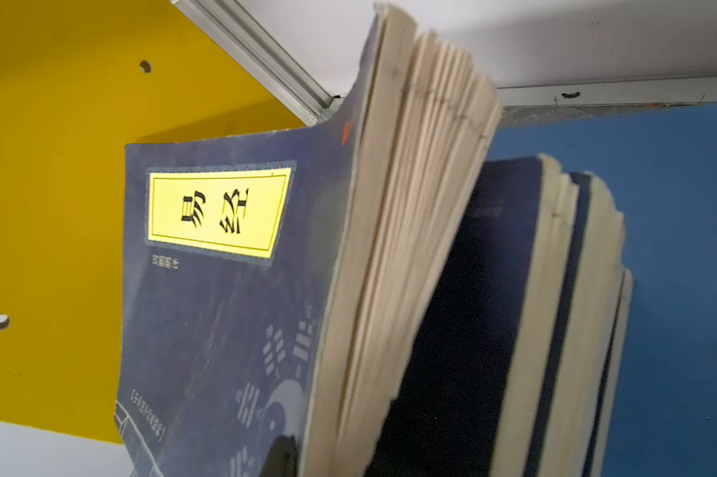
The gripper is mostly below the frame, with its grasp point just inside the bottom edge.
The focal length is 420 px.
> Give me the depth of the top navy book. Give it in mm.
135 millimetres
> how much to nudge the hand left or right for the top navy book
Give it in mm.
26 millimetres left
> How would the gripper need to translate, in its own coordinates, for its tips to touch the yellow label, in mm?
32 millimetres left, 22 millimetres up, 74 millimetres forward
